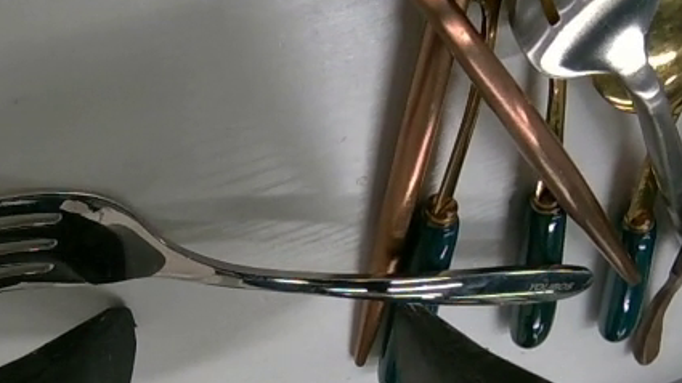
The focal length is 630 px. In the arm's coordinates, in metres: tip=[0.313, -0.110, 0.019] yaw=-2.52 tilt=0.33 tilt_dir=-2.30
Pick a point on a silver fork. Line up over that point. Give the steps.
Silver fork: at (50, 237)
Going straight down, the gripper lands at: (245, 284)
Error right in the picture ~ -0.039 m
Error up in the picture ~ 0.034 m
Picture right, in the arm's axes = (cos(yaw), sin(yaw)) = (cos(-2.52), sin(-2.52)) = (-0.813, -0.582)
Picture up, in the arm's axes = (-sin(yaw), cos(yaw)) = (0.582, -0.813)
Move = error right * picture right + error up * picture up = -0.039 * (-0.813, -0.582) + 0.034 * (0.582, -0.813) = (0.051, -0.005) m
Target = tip + move = (0.313, -0.110) + (0.051, -0.005) = (0.364, -0.115) m
Distance to move = sqrt(0.051**2 + (-0.005)**2) = 0.051 m
Lined up to begin with (within 0.02 m)? 0.051 >= 0.02, so no
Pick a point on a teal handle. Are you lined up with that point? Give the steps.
Teal handle: at (546, 226)
Going straight down, the gripper lands at: (245, 284)
Error right in the picture ~ 0.082 m
Error up in the picture ~ 0.001 m
Picture right, in the arm's axes = (cos(yaw), sin(yaw)) = (cos(-2.52), sin(-2.52)) = (-0.813, -0.582)
Picture up, in the arm's axes = (-sin(yaw), cos(yaw)) = (0.582, -0.813)
Move = error right * picture right + error up * picture up = 0.082 * (-0.813, -0.582) + 0.001 * (0.582, -0.813) = (-0.066, -0.049) m
Target = tip + move = (0.313, -0.110) + (-0.066, -0.049) = (0.247, -0.159) m
Distance to move = sqrt((-0.066)**2 + (-0.049)**2) = 0.082 m
Lined up (within 0.02 m)? 0.082 >= 0.02, so no
